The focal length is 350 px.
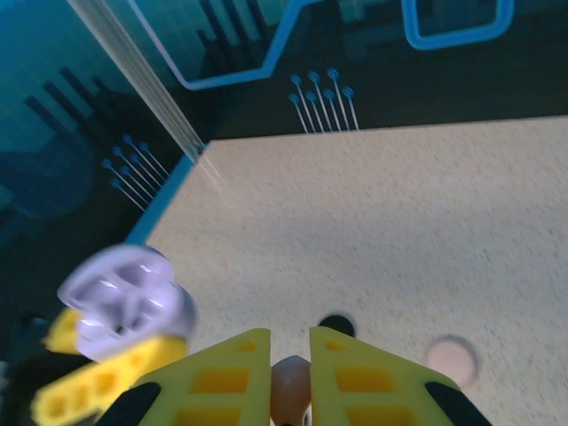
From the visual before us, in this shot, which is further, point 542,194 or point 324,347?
point 542,194

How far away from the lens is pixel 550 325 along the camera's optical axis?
36.4cm

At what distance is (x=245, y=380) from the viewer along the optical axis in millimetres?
67

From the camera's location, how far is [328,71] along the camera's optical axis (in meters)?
0.607

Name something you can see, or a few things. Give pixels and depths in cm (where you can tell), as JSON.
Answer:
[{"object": "pale pink earbud", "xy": [290, 386], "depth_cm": 9.0}, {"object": "round pink case", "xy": [451, 358], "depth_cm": 36.3}, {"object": "small black case", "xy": [336, 325]}]

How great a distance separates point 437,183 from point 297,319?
295 mm

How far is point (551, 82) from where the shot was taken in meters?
0.494

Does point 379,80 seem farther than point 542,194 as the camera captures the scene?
Yes

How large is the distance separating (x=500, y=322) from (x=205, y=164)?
25.51 inches

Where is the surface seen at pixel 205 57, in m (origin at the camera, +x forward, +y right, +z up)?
(0.676, -0.156, 0.312)

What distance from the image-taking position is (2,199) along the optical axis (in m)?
0.558

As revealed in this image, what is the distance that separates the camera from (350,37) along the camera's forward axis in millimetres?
546

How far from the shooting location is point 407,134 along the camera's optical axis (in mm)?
624

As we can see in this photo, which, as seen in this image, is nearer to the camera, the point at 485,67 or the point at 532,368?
the point at 532,368

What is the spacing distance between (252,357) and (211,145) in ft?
2.714

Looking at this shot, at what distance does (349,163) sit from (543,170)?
0.951 ft

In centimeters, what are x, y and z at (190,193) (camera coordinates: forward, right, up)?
(76.0, -20.7, 5.0)

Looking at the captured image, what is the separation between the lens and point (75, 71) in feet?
2.119
